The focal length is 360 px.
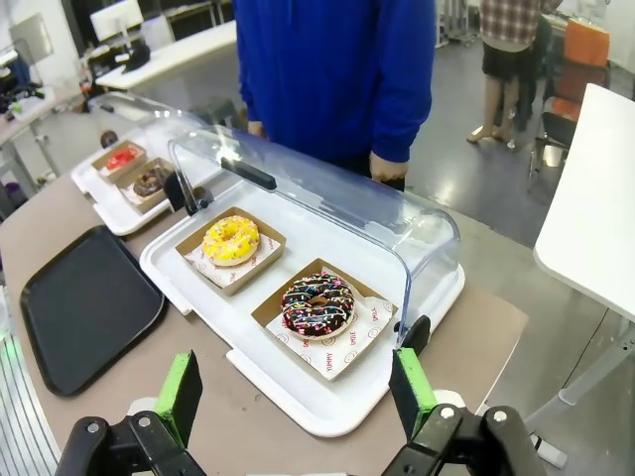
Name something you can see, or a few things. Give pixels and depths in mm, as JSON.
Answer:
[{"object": "yellow donut", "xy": [230, 239], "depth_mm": 551}, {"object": "holder", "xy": [269, 241], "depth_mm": 573}]

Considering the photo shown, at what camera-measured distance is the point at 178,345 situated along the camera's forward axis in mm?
467

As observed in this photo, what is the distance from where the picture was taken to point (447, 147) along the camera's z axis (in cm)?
244.6

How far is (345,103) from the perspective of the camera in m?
0.70

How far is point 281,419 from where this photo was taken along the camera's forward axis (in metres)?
0.38

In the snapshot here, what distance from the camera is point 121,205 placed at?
2.361 ft

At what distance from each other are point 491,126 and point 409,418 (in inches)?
105.05

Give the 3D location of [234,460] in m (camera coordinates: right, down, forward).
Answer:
(-0.095, 0.246, 0.351)

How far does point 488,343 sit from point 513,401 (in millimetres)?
903

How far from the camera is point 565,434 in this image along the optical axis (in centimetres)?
92.3

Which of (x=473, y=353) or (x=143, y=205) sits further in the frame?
(x=143, y=205)

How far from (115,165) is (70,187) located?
0.18 metres

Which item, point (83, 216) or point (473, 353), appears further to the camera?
point (83, 216)

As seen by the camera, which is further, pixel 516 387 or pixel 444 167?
pixel 444 167

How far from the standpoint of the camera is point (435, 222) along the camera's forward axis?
0.36 metres

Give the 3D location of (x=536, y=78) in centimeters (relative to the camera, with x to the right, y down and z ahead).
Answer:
(159.9, -122.1, 208.2)

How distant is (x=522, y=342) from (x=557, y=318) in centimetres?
22.0

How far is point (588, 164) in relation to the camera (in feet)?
2.19
